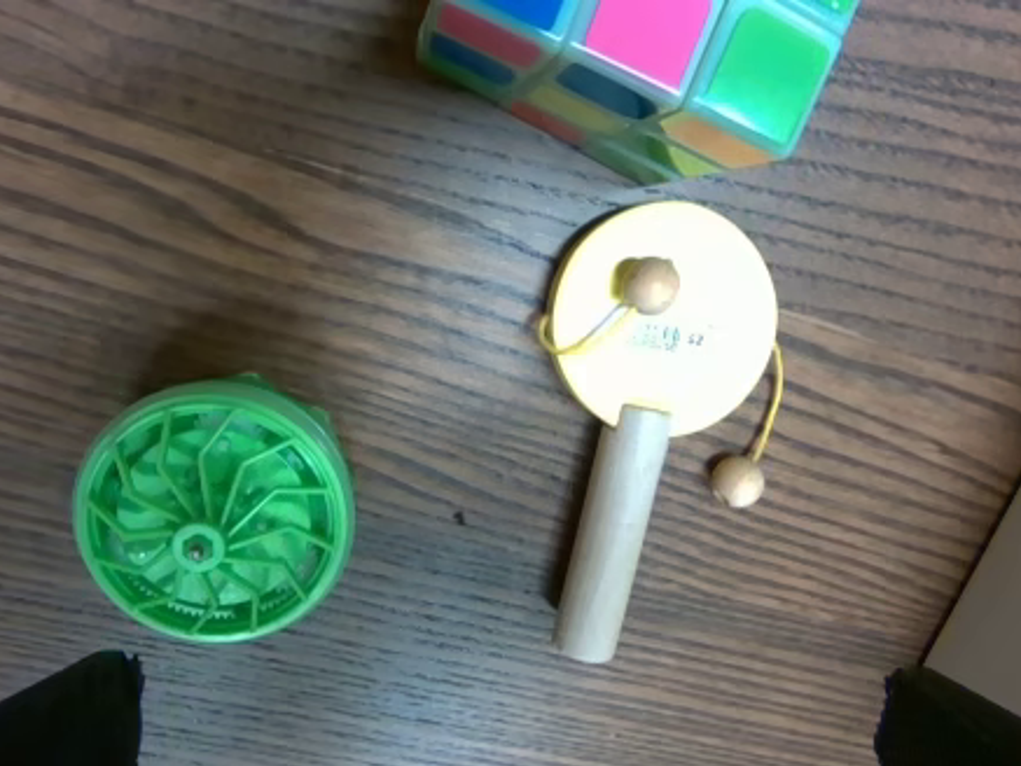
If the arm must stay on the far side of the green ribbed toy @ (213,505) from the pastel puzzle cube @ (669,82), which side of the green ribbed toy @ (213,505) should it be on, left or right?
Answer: left
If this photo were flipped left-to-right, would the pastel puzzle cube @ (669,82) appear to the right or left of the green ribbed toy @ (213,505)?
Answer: left
